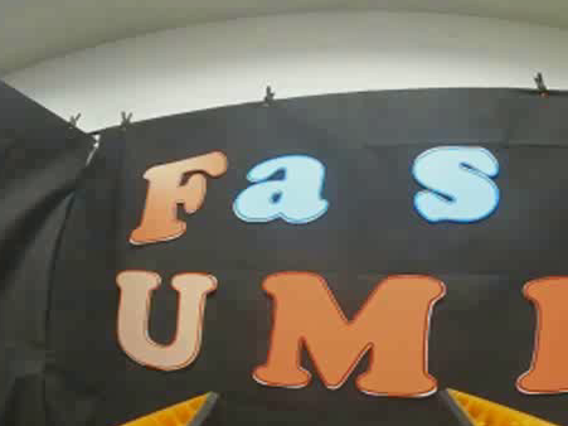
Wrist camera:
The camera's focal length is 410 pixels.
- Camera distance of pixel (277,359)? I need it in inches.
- Roughly 27.3 inches from the viewpoint.
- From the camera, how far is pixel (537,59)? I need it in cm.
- It's roughly 113.3 centimeters from the lens.
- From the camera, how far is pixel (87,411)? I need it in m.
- About 0.790 meters.
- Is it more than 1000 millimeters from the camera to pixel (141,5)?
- yes
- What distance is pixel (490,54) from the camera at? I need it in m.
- About 1.161 meters from the camera.
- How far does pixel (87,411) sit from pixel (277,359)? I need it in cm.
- ~52.3 centimeters
